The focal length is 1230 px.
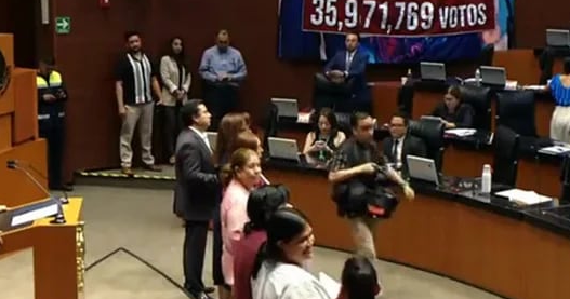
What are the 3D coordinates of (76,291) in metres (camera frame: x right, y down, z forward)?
(-1.11, 0.76, 6.56)

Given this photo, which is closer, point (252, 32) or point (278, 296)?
point (278, 296)

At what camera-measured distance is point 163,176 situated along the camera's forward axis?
1363cm

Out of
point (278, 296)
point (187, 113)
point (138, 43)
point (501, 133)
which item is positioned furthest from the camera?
point (138, 43)

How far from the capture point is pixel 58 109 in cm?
1313

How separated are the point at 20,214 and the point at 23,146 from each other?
16.5 ft

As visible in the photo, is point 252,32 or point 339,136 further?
point 252,32

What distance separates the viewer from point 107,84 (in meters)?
14.0

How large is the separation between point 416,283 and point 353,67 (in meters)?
4.70

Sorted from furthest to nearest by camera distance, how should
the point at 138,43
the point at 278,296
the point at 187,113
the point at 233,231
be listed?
the point at 138,43
the point at 187,113
the point at 233,231
the point at 278,296

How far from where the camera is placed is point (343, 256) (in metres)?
10.6

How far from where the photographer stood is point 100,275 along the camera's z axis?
9586mm

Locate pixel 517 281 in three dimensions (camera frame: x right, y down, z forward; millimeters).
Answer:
(1675, 950, 9008)

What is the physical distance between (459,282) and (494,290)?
405mm

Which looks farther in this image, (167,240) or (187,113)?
(167,240)

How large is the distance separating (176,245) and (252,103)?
4393 millimetres

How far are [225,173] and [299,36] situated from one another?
8199 millimetres

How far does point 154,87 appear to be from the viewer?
13.9 m

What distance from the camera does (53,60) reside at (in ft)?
44.9

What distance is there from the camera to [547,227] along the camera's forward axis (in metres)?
8.52

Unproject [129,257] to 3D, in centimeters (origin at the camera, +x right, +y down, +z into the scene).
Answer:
(-129, 90, 1022)

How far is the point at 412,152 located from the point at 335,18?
15.7ft

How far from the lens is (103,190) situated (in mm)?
13376
